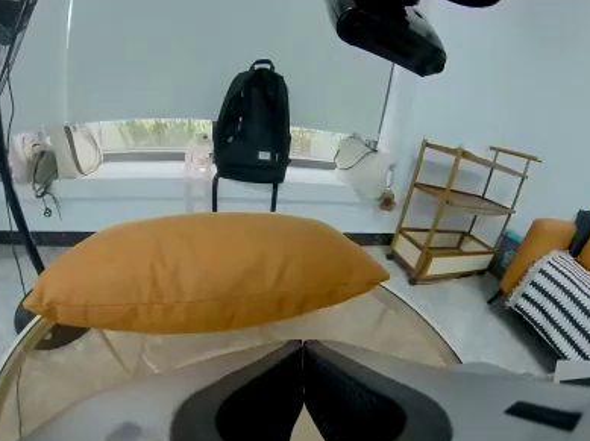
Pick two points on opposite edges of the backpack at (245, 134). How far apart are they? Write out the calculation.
True size: about 32.2 cm
Opposite edges: (212, 134), (290, 136)
Size in the image = sqrt((290 - 212)^2 + (136 - 134)^2) = 78 px
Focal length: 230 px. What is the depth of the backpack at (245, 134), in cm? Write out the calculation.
Distance from the camera = focal length * true size / size in the image = 230 * 32.2 / 78 = 94.9 cm
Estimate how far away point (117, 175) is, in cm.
84.5
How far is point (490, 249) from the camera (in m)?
1.15
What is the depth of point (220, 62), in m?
0.84
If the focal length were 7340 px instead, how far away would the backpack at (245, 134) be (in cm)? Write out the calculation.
Distance from the camera = focal length * true size / size in the image = 7340 * 32.2 / 78 = 3030.1 cm
